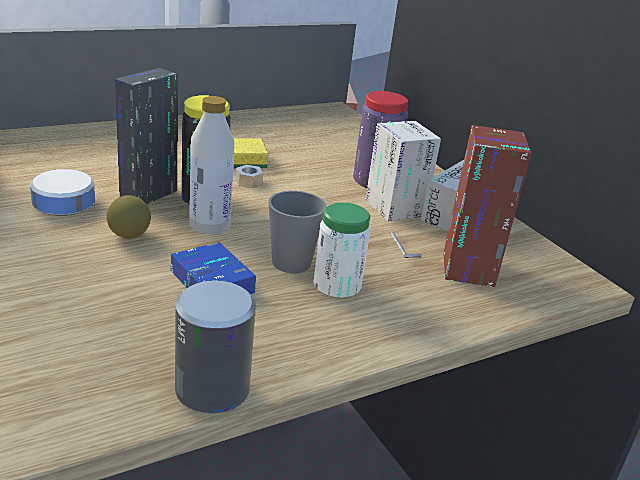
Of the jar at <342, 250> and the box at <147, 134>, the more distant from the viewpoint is the box.
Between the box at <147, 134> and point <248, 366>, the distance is 0.439 m.
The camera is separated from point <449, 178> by 1.065 m.
